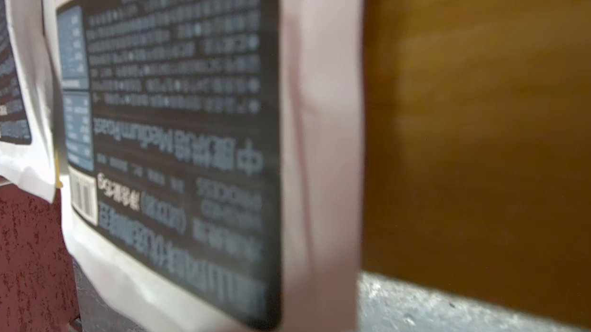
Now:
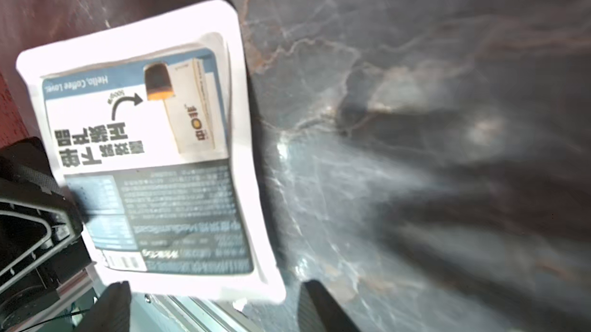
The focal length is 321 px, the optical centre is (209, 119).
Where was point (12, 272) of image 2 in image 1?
out of view
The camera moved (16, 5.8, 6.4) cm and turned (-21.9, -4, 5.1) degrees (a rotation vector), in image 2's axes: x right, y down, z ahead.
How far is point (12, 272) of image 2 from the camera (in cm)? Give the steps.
In image 1: out of view, so can't triangulate
Estimated depth: about 16.1 cm
